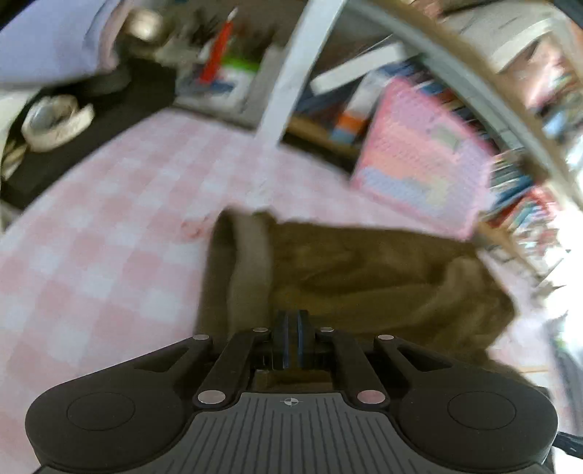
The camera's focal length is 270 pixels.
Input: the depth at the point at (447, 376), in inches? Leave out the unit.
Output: 2.5
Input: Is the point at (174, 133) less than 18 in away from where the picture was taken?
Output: Yes
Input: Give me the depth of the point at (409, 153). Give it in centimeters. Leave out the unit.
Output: 42.3
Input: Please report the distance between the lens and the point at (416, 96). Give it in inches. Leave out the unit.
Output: 15.4
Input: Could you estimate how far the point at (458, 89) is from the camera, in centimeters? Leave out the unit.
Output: 37.7
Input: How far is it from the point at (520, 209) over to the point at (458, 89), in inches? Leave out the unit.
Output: 18.8
